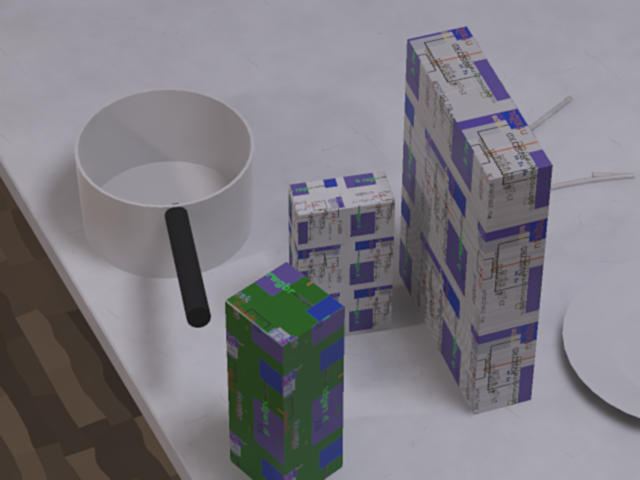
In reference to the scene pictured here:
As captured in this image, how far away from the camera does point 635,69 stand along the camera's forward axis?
2.553 meters

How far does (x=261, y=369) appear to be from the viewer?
203.3 cm

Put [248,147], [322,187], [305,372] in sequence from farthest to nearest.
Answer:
[248,147] > [322,187] > [305,372]

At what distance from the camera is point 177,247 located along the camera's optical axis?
86.92 inches

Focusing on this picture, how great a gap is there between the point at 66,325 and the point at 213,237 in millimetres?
1138

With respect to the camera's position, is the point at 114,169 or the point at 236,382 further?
the point at 114,169

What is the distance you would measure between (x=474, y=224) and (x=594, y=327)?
9.88 inches

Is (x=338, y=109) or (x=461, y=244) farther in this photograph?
(x=338, y=109)

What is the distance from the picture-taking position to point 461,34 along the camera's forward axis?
2.139 metres

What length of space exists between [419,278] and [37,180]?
0.414 meters

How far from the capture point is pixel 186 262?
2.184 metres

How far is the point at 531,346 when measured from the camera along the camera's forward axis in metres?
2.166

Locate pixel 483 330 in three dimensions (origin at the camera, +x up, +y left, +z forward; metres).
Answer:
(-0.079, -0.142, 2.129)

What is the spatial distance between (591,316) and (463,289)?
7.26 inches

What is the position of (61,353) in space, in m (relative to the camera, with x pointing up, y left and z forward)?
(-0.156, 0.355, 3.374)

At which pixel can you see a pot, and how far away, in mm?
(167, 169), 2433 mm

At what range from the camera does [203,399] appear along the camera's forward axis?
2.217 m

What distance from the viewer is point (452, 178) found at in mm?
2101
